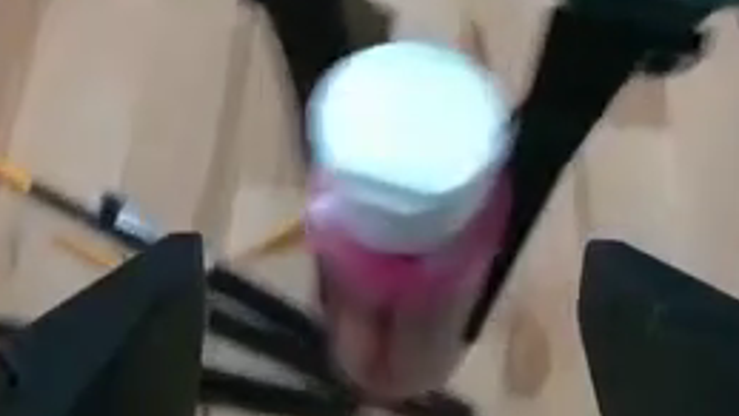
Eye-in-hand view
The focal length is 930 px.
In camera coordinates, pixel (144, 294) has a depth of 8.7cm.
As for pixel (689, 329) and pixel (206, 155), the farther away is pixel (206, 155).
The depth of pixel (477, 198) is 13.8cm.
Looking at pixel (717, 403) and pixel (149, 106), the camera sits closer to pixel (717, 403).
As the crow flies, pixel (477, 198) to pixel (149, 106) is 24.9cm.
In this image, the depth of pixel (594, 200) is roughly 37.3cm.
